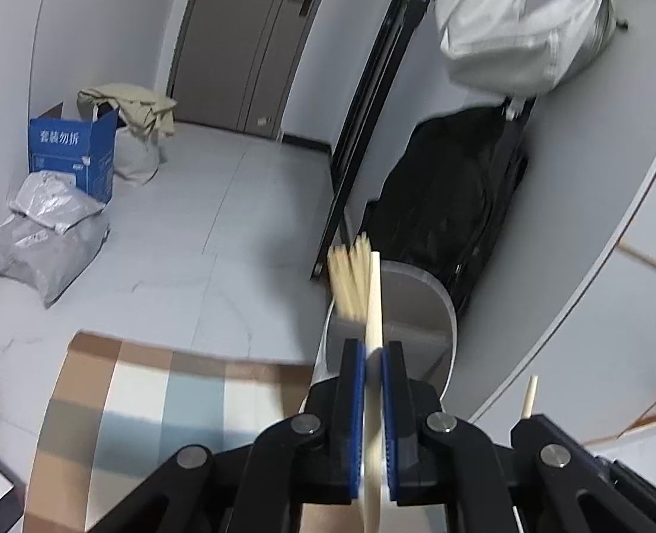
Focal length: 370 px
Q: Give a pixel on the checked cloth, and its distance along the optical axis in m.
A: column 146, row 417, 0.298 meters
Q: Locate a pale chopstick and estimate the distance from the camera (m).
A: column 374, row 287, 0.139 meters
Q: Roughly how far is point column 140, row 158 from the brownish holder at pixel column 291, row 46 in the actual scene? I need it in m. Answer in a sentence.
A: No brownish holder in view, so I can't say.
